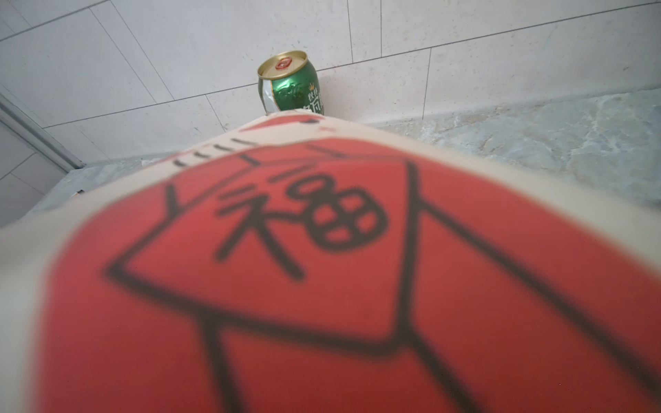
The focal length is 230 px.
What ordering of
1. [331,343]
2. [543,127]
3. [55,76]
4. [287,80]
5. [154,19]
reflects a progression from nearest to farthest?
[331,343] → [287,80] → [543,127] → [154,19] → [55,76]

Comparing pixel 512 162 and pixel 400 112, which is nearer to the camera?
pixel 512 162

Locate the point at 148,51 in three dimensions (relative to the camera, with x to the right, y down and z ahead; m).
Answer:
(-0.244, -0.229, 0.332)

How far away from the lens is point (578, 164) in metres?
0.227

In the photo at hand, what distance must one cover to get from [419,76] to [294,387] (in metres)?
0.367

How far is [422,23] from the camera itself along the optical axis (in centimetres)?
26.9

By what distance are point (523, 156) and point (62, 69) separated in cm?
65.7

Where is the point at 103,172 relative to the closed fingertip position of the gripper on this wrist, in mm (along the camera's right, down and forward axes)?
(-416, -143, 355)

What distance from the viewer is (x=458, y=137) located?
285mm

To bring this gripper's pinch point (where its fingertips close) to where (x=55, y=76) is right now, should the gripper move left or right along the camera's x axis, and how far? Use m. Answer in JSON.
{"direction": "left", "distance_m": 0.429}

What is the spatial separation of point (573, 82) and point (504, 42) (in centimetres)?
10.6

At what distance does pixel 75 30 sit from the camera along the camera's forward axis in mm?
324

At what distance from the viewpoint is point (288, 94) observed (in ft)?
0.765

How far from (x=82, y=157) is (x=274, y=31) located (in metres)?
0.524

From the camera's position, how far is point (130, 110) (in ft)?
1.340

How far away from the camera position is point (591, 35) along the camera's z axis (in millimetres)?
256

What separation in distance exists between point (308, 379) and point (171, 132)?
0.507 metres

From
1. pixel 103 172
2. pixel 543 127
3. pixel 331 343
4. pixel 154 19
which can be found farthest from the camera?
pixel 103 172

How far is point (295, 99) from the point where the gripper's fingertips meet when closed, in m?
0.221

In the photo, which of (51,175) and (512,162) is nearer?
(512,162)

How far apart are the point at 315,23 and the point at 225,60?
0.135 m

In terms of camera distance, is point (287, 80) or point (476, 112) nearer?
point (287, 80)

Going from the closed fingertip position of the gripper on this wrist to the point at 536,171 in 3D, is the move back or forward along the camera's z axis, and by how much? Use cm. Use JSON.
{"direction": "forward", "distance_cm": 13.8}

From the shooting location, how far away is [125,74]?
1.187 feet

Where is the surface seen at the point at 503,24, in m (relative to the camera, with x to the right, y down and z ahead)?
(0.208, -0.208, 0.261)

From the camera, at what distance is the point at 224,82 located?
1.150 feet

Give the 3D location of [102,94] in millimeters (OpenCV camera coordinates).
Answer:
(-367, -204, 393)
